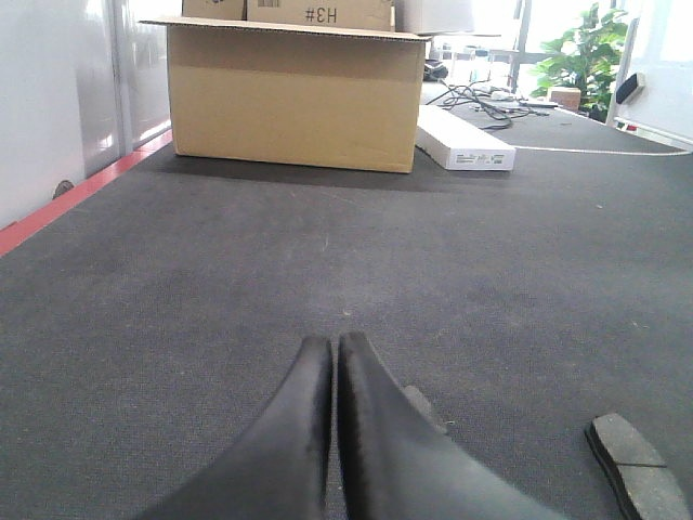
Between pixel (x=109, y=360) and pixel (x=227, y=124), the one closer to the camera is pixel (x=109, y=360).
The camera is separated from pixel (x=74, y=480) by 12.4 inches.
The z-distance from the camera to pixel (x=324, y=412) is 3.6 inches.
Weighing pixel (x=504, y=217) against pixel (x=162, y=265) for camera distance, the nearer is pixel (x=162, y=265).
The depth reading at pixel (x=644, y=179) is 43.4 inches.
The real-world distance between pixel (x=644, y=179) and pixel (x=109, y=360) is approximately 42.6 inches.
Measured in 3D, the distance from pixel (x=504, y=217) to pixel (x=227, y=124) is 20.8 inches.
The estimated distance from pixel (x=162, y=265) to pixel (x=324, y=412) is 20.8 inches.
